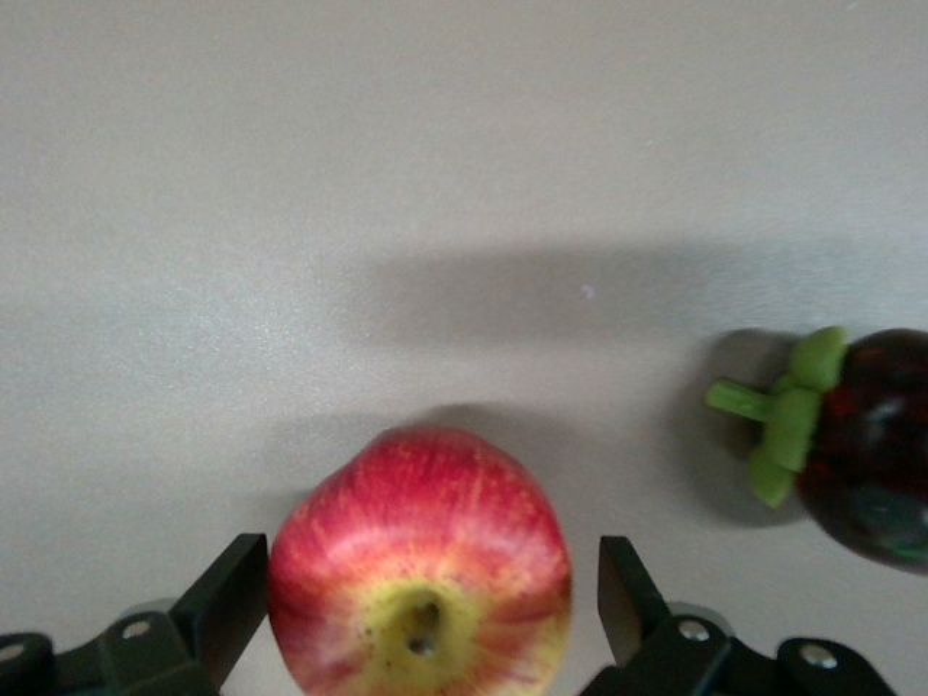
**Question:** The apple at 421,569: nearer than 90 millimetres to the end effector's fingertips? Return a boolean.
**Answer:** True

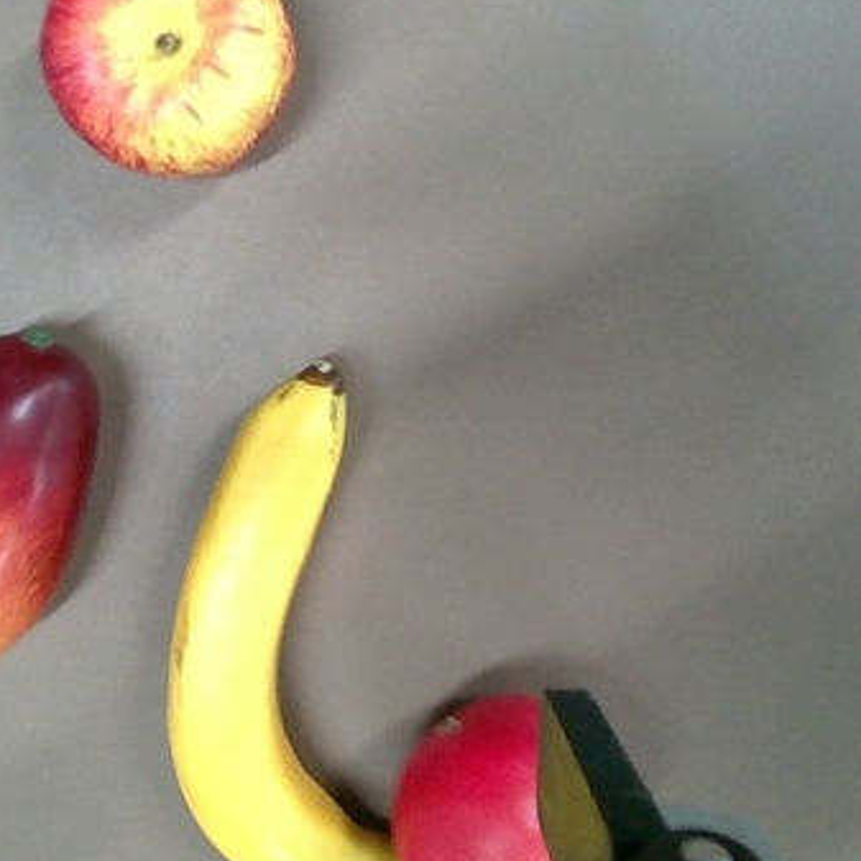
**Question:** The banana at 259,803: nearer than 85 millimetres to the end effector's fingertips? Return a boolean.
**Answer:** False

